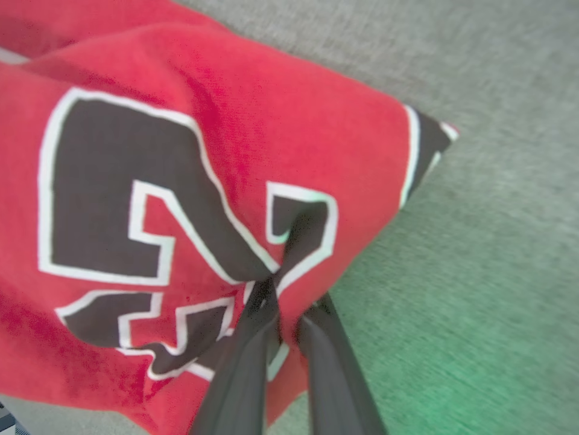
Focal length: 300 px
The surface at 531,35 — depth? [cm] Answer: It's 10 cm away.
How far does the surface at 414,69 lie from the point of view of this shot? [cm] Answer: Roughly 11 cm from the viewpoint.
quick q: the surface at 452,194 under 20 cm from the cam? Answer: yes
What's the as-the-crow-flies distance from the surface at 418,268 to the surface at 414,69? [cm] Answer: ~7 cm
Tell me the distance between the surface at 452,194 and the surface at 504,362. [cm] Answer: About 6 cm apart.
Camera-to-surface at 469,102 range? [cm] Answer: It's 10 cm away.
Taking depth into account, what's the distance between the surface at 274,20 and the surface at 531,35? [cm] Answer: Estimated: 9 cm.
